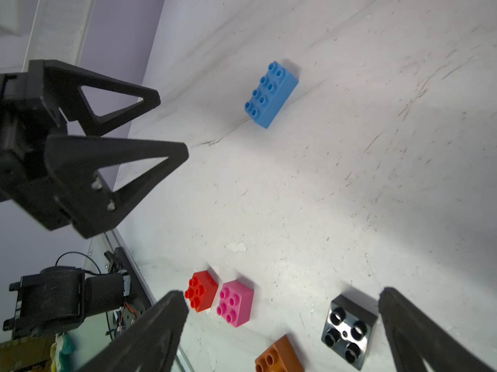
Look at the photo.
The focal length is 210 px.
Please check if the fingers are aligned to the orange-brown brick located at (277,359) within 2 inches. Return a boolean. false
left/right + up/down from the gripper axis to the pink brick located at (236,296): 1.8 inches left / 4.5 inches down
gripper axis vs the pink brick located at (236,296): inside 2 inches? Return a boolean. false
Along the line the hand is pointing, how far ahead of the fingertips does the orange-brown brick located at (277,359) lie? 1.5 inches
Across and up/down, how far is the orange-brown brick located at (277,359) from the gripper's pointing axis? 0.1 inches left / 5.0 inches down
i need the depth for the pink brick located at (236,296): 8.8 inches
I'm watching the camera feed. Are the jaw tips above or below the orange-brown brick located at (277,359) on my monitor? above
